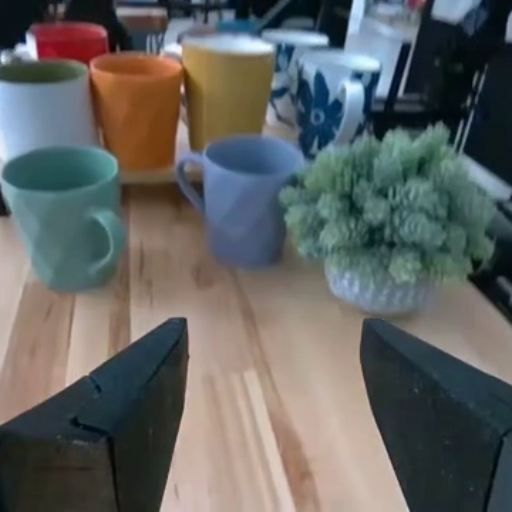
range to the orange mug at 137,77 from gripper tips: 0.37 m
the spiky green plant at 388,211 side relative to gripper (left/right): right
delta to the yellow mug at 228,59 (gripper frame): left: 0.02 m, up: 0.09 m, forward: 0.36 m
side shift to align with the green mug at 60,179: left: 0.17 m
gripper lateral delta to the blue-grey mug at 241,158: left: 0.01 m
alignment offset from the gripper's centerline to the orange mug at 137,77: left: 0.10 m, up: 0.07 m
